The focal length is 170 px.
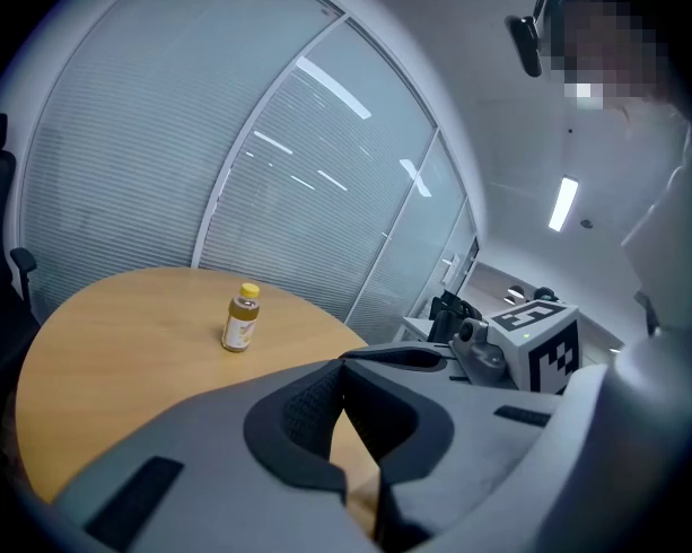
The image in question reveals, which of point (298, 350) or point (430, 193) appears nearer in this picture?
point (298, 350)

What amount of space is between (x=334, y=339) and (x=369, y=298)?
2.888 feet

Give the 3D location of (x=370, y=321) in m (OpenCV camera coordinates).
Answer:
(0.247, 0.443, 1.649)

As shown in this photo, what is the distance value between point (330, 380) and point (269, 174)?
84.7cm

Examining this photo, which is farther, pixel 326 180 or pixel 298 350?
pixel 326 180

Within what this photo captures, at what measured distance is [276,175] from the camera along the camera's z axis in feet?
2.24

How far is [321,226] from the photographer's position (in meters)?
0.93

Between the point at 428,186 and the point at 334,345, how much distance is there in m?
1.50

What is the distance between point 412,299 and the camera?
2.02 metres

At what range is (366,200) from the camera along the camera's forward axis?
40.58 inches

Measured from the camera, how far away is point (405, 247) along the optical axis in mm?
1483

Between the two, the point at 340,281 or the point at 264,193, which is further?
the point at 340,281

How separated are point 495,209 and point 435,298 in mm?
2365

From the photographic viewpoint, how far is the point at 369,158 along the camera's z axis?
912 mm

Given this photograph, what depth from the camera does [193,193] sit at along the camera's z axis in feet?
1.68

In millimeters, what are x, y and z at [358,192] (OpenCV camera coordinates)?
(76, -511, 973)

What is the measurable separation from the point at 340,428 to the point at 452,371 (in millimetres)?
315

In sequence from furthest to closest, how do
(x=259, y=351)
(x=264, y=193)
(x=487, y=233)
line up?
(x=487, y=233)
(x=264, y=193)
(x=259, y=351)

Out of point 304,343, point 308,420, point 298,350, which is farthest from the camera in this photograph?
point 304,343

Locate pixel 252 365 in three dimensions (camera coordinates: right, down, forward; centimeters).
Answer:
(-22.1, 21.0, 34.5)

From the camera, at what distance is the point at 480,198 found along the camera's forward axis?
2140 mm

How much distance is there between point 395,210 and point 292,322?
1.07m

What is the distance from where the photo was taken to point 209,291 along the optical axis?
0.51 meters
